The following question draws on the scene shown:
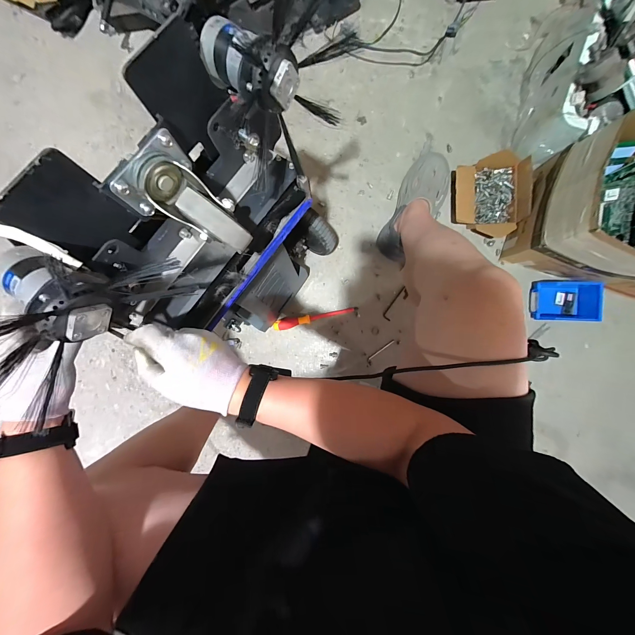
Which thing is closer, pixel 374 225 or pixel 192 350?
pixel 192 350

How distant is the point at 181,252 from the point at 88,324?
185 millimetres

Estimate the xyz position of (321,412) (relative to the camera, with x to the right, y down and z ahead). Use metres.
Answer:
(0.005, 0.113, 0.331)

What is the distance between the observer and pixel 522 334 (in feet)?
1.149

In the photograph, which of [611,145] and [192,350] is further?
[611,145]

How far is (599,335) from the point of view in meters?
0.764

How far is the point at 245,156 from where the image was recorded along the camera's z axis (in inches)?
17.20

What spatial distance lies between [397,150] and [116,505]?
98.9 centimetres

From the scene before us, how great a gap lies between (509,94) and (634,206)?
0.462 meters

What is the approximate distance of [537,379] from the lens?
2.856 ft

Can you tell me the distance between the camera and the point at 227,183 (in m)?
0.446

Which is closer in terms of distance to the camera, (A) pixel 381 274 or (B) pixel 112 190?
(B) pixel 112 190

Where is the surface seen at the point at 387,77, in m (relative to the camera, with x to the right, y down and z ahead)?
(0.201, -0.691, 0.806)

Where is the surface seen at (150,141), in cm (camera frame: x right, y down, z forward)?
(-19.1, -20.2, 32.0)

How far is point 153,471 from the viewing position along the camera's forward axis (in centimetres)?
43.8

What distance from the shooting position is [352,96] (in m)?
0.799

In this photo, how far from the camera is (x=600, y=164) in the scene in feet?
1.694

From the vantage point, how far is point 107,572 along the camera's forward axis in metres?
0.318

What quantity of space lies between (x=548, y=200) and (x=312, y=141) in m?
0.628

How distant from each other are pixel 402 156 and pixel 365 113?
0.563 ft

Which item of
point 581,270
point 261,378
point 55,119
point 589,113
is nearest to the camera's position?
point 261,378

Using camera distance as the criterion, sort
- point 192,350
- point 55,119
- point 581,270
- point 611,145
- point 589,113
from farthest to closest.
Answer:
point 55,119 → point 581,270 → point 589,113 → point 611,145 → point 192,350

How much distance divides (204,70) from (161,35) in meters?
0.053
